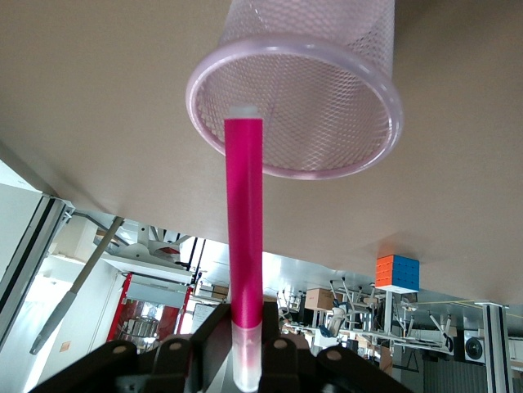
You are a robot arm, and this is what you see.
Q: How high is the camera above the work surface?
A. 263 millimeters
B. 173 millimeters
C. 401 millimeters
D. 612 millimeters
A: B
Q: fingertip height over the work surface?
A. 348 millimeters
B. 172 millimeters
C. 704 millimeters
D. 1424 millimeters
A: B
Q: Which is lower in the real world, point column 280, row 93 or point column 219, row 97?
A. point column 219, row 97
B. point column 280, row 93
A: B
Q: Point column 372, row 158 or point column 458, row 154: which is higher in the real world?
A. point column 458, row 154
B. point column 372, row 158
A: B
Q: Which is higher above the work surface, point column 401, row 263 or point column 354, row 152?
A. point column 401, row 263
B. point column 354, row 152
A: B
